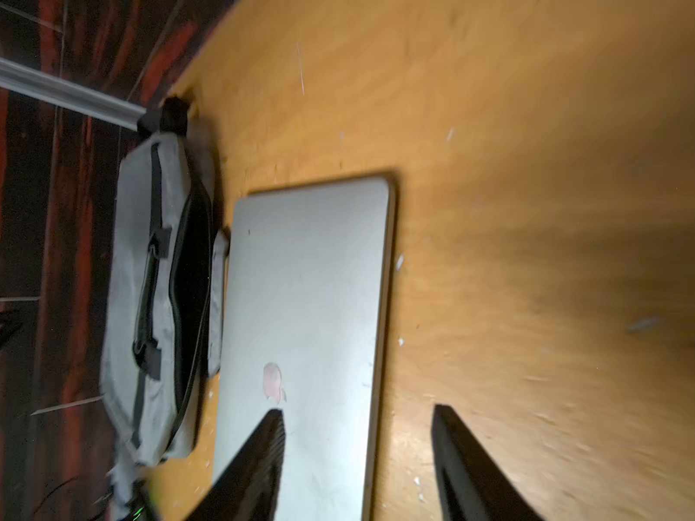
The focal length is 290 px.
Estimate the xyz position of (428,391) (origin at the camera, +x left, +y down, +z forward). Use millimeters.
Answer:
(-45, 68, 164)

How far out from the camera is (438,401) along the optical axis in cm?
15.9

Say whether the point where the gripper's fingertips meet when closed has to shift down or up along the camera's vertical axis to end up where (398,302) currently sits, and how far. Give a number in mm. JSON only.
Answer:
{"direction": "up", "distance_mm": 26}

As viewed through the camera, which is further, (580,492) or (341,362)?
(341,362)

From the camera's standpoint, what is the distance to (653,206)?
108 millimetres

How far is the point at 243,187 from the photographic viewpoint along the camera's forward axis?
323 mm

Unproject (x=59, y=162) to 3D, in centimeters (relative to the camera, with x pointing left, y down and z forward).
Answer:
(64.9, -20.6, 65.2)

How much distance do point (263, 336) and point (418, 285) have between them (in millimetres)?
162

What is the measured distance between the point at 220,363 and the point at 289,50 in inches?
12.25

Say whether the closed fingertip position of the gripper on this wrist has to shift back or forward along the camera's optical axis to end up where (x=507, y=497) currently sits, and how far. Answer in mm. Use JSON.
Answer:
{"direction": "back", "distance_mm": 35}

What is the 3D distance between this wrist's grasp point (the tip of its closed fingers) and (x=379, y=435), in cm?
10.5

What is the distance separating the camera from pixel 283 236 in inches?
10.00

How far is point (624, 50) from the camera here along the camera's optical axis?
0.116m

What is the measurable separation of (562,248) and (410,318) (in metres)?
0.082

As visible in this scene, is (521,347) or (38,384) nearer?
(521,347)

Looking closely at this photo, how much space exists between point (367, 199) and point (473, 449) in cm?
14.4

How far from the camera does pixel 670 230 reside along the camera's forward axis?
10.5cm

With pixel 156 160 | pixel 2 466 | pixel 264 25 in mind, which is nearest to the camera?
pixel 264 25

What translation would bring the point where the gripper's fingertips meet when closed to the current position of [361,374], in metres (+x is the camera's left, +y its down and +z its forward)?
(-0.009, 0.018, 0.092)

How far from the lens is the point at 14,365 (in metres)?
0.613

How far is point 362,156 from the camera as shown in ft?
0.680

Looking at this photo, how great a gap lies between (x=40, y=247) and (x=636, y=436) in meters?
0.945

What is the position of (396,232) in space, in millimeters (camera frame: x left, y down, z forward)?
(-31, -16, 184)

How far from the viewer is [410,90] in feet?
0.601

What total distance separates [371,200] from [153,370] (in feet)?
1.103

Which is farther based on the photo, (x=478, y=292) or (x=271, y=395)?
(x=271, y=395)

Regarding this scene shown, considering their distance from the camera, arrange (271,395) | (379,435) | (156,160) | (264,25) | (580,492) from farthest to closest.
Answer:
(156,160) > (264,25) > (271,395) > (379,435) > (580,492)
